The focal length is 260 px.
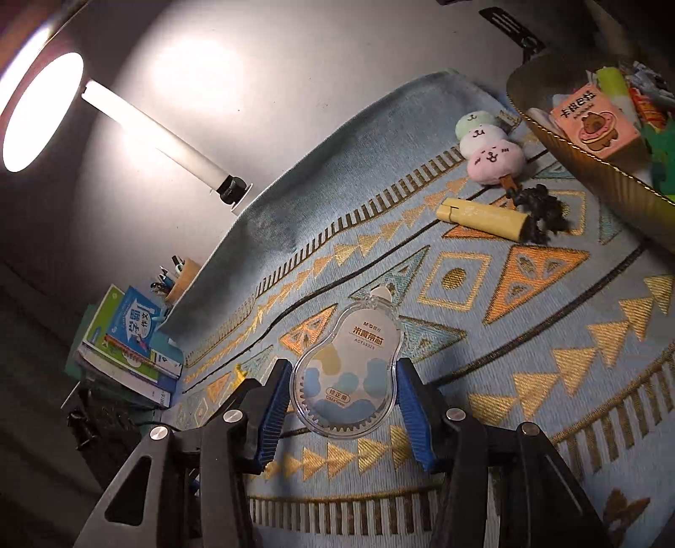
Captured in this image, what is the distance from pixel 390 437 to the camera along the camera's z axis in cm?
14.6

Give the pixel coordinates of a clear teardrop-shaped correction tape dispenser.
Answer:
(350,371)

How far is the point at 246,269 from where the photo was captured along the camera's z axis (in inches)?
14.08

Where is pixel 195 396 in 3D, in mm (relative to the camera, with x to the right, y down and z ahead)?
(-257, 173, 386)

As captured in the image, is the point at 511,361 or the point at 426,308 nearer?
the point at 511,361

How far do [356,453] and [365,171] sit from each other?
281 mm

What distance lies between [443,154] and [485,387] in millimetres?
242

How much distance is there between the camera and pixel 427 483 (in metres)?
0.11

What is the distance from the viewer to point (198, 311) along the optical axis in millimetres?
405

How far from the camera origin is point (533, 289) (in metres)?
0.13

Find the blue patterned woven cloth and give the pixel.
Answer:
(527, 337)

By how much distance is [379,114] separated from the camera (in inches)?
9.40

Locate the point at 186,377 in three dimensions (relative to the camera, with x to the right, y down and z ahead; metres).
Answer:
(-0.329, 0.168, 0.466)

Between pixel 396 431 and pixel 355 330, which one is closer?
pixel 355 330

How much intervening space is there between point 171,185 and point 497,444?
486 millimetres

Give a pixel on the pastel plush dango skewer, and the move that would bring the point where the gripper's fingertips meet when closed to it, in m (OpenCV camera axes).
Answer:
(492,150), offset (0.123, -0.158, 0.033)

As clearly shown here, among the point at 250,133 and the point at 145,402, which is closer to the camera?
the point at 250,133

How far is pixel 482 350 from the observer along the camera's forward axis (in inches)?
5.29

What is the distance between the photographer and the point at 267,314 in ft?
0.99

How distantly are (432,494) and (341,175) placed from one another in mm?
313
